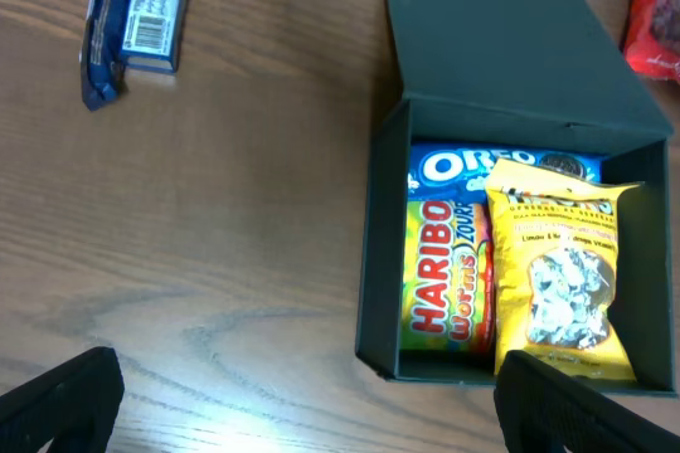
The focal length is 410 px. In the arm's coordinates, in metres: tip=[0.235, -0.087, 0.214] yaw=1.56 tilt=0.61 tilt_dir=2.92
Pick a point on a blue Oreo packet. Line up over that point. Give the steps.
Blue Oreo packet: pixel (448, 165)
Spot straight below the gripper: (260, 310)
Offset right in the picture ~ 0.134 m
Offset up in the picture ~ 0.109 m
Picture right, in the arm's axes = (cos(yaw), sin(yaw)) = (cos(1.56), sin(1.56)) = (0.011, 1.000)
Picture up, in the arm's axes = (-sin(yaw), cos(yaw)) = (-1.000, 0.011)
Move = offset right * picture right + offset up * picture up = 0.134 * (0.011, 1.000) + 0.109 * (-1.000, 0.011) = (-0.108, 0.135) m
Goal = tip + move = (0.235, -0.087) + (-0.108, 0.135) = (0.127, 0.048) m
Distance to move = sqrt((-0.108)**2 + 0.135**2) = 0.173 m
Already lined up (within 0.02 m)? 0.173 >= 0.02, so no
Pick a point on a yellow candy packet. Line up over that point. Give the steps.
Yellow candy packet: pixel (552, 209)
Spot straight below the gripper: (260, 310)
Offset right in the picture ~ 0.208 m
Offset up in the picture ~ 0.077 m
Picture right, in the arm's axes = (cos(yaw), sin(yaw)) = (cos(1.56), sin(1.56)) = (0.011, 1.000)
Picture up, in the arm's axes = (-sin(yaw), cos(yaw)) = (-1.000, 0.011)
Move = offset right * picture right + offset up * picture up = 0.208 * (0.011, 1.000) + 0.077 * (-1.000, 0.011) = (-0.075, 0.209) m
Goal = tip + move = (0.235, -0.087) + (-0.075, 0.209) = (0.160, 0.122) m
Distance to move = sqrt((-0.075)**2 + 0.209**2) = 0.222 m
Already lined up (within 0.02 m)? 0.222 >= 0.02, so no
